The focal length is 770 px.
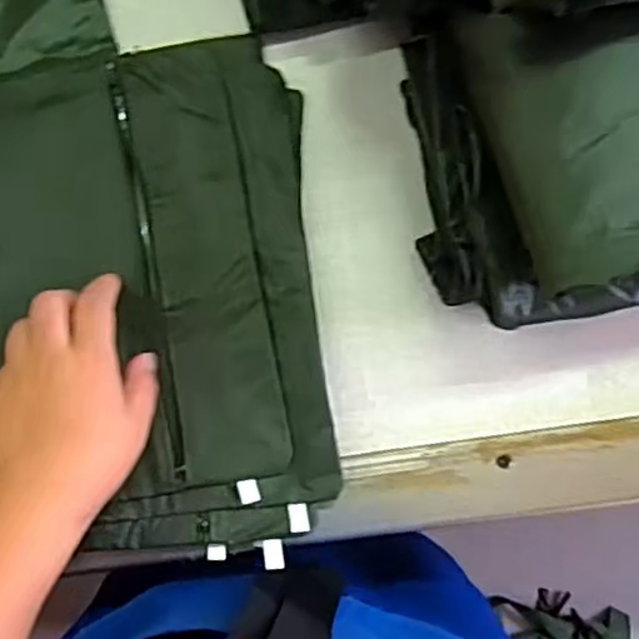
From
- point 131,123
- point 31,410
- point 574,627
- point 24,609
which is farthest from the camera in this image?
point 574,627

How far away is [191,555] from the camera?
464 mm

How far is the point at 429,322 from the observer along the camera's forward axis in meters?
0.491

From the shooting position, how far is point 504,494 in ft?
1.607

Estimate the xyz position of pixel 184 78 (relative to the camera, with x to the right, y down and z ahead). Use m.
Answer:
(-0.084, -0.147, 0.464)

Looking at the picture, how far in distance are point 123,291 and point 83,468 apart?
0.386ft

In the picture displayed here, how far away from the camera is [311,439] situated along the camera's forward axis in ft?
1.516

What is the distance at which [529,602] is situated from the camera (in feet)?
4.479

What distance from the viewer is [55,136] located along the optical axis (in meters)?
0.463

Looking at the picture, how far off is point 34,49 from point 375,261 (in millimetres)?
257

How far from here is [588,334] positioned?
1.617 feet

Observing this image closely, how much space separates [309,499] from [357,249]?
0.510ft

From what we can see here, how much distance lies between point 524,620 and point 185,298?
111.8 centimetres

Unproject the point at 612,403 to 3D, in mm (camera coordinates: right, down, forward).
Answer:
(170, 51, 499)

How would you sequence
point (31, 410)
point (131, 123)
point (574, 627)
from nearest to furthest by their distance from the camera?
point (31, 410) → point (131, 123) → point (574, 627)

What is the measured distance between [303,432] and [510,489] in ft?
0.429

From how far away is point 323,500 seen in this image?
0.463 metres

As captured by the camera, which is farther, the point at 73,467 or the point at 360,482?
the point at 360,482

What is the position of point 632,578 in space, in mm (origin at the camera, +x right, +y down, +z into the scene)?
(496, 424, 1361)

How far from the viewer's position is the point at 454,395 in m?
0.486

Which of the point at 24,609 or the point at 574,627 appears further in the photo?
the point at 574,627

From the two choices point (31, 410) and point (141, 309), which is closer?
point (31, 410)

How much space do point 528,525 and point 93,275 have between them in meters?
1.108
